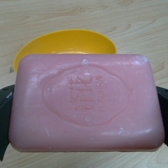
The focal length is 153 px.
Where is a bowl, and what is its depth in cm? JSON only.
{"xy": [66, 43], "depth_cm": 21.1}
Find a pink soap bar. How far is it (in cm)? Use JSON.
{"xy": [87, 105], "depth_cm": 7.6}
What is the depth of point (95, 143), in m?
0.070
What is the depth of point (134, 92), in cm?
7.9
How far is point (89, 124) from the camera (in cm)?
7.2
